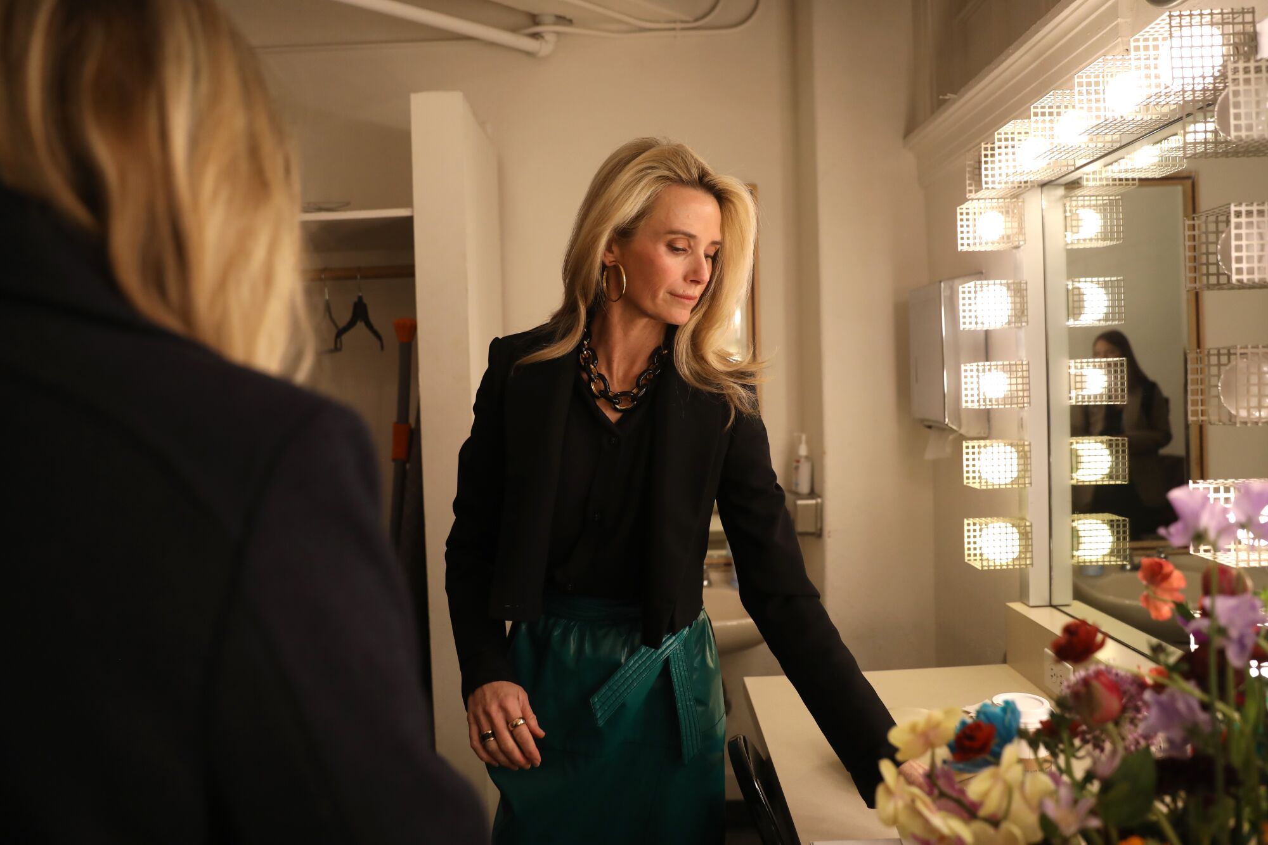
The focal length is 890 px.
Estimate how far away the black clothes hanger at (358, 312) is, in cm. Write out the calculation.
Edge pixels: (358, 273), (332, 351)
Actual size ≈ 27.2 cm
Size in pixels = sqrt((358 - 332)^2 + (351 - 273)^2) = 82 px
Distance = focal length * actual size / size in pixels = 890 * 27.2 / 82 = 295.2 cm
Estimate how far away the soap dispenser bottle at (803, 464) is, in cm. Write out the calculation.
Edge pixels: (802, 434), (802, 495)
Actual size ≈ 19.9 cm
Size in pixels = 495 - 434 = 61 px
Distance = focal length * actual size / size in pixels = 890 * 19.9 / 61 = 290.3 cm
